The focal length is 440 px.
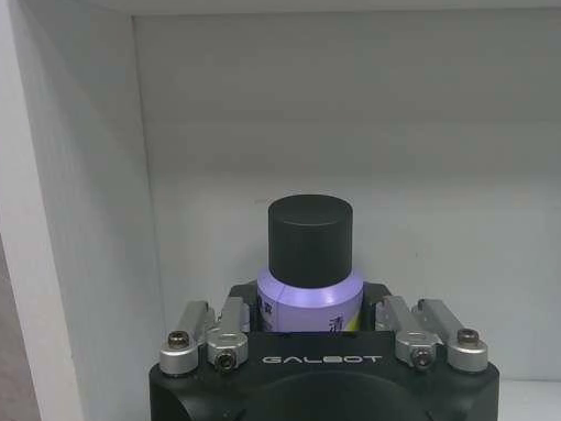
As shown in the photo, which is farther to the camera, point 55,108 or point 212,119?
point 212,119

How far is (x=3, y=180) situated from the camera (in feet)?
0.43

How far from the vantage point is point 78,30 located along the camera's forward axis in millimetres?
152

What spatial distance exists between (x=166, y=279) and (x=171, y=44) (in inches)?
4.90

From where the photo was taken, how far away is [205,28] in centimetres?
20.2

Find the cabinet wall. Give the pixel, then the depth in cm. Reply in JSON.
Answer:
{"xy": [427, 178], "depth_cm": 21.5}

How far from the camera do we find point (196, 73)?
0.679 ft

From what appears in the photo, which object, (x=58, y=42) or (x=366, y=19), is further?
(x=366, y=19)

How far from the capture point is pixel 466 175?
213mm

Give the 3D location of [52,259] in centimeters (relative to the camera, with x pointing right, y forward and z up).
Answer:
(-7.5, 14.4, -1.6)

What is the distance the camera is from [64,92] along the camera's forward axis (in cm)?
14.5

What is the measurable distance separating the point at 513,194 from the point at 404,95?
0.247ft

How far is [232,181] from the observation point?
223mm

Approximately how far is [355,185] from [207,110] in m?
0.08

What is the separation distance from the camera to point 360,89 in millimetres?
204

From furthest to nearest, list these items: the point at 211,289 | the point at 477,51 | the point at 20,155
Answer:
the point at 211,289 → the point at 477,51 → the point at 20,155

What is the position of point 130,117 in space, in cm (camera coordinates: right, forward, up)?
(-7.0, 20.0, 4.4)

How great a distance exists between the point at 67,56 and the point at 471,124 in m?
0.18
